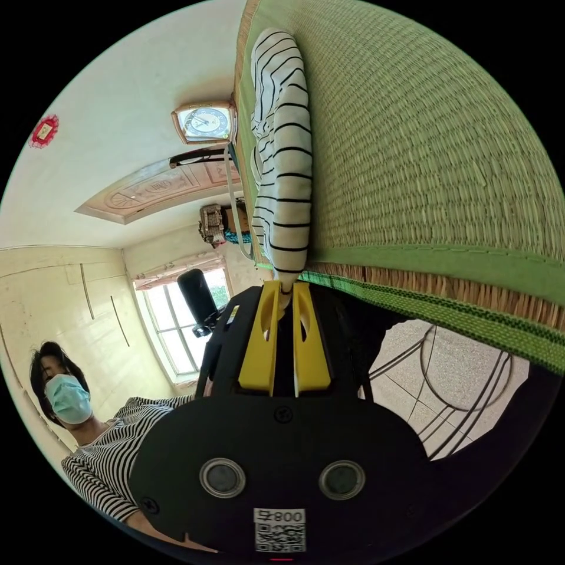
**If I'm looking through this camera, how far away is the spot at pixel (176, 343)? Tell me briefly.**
From where the picture was taken, the spot at pixel (176, 343) is about 124.5 inches away.

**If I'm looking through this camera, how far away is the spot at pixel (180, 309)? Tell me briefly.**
From where the picture was taken, the spot at pixel (180, 309) is about 119.7 inches away.

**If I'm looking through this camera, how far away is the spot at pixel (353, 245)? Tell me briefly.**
From where the picture was taken, the spot at pixel (353, 245) is about 4.2 inches away.

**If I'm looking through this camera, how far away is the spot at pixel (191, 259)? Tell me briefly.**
From where the picture was taken, the spot at pixel (191, 259) is about 107.2 inches away.

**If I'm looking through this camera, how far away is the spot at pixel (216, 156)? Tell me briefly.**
From where the picture was taken, the spot at pixel (216, 156) is about 41.3 inches away.

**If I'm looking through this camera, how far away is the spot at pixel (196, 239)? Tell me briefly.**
From where the picture was taken, the spot at pixel (196, 239) is about 108.4 inches away.

